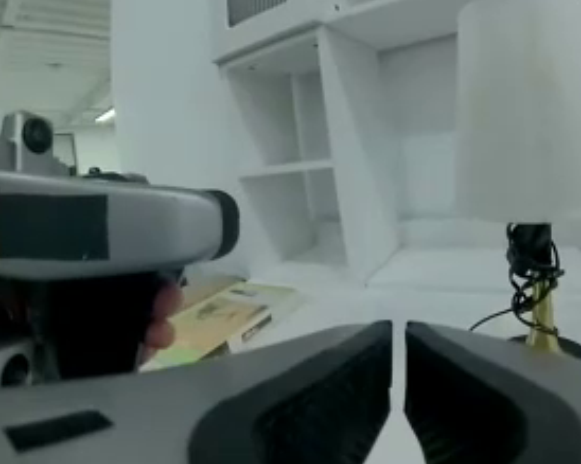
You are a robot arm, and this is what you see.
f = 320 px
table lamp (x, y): <539, 123>
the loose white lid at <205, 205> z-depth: loose white lid not visible
